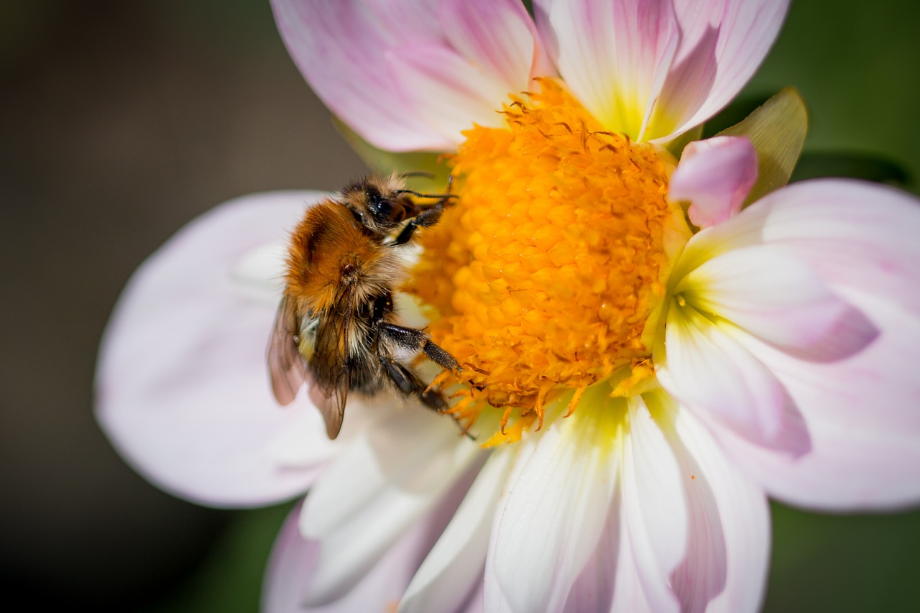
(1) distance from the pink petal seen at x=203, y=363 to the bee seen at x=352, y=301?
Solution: 0.6 inches
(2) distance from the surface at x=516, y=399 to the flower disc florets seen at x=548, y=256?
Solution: 0.3 inches
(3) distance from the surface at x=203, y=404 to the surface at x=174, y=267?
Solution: 0.3 inches
